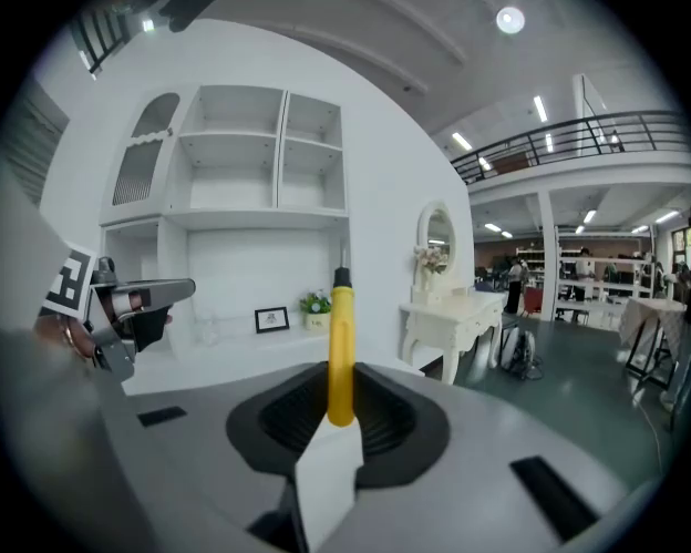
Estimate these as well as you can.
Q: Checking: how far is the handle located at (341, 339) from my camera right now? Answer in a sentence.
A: In camera coordinates, the handle located at (341, 339) has a depth of 0.110 metres.
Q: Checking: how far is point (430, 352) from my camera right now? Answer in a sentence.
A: In camera coordinates, point (430, 352) has a depth of 1.375 metres.
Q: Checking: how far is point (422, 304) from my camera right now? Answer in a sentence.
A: In camera coordinates, point (422, 304) has a depth of 1.133 metres.
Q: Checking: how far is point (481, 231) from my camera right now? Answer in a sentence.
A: In camera coordinates, point (481, 231) has a depth of 4.560 metres.
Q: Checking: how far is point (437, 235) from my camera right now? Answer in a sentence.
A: In camera coordinates, point (437, 235) has a depth of 1.420 metres.
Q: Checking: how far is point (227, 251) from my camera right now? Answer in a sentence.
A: In camera coordinates, point (227, 251) has a depth of 0.663 metres.
